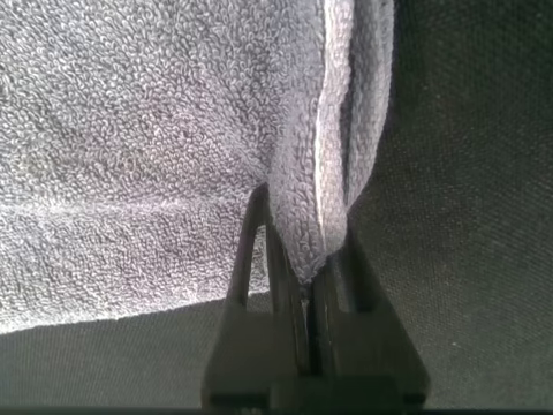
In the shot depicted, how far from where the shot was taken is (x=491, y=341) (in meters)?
0.17

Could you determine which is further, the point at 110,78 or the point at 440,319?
the point at 440,319

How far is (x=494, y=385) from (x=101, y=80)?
0.736ft

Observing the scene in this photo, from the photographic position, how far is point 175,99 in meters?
0.13

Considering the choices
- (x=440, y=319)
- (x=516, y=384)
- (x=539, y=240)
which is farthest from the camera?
(x=516, y=384)

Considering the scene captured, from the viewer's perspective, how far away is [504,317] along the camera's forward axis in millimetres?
161

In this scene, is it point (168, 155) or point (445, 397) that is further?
point (445, 397)

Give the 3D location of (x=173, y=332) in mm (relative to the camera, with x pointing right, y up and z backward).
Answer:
(-51, -62, -184)

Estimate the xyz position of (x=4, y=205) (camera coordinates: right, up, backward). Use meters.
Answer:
(-0.112, 0.001, -0.149)

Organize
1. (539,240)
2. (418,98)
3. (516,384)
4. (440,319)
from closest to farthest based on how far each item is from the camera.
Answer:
(418,98)
(539,240)
(440,319)
(516,384)

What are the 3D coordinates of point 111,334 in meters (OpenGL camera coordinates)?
(-0.085, -0.065, -0.187)

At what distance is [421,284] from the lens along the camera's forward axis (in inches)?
6.04

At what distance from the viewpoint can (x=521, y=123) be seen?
0.376 feet

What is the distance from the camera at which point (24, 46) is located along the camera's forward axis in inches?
4.70

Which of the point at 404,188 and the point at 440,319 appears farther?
the point at 440,319

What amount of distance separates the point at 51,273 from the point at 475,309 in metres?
0.19

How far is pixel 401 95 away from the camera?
115mm

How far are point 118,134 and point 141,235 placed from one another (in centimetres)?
4.5

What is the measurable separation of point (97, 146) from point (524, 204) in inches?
6.04

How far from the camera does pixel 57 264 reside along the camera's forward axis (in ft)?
0.54

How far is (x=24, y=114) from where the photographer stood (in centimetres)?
13.1
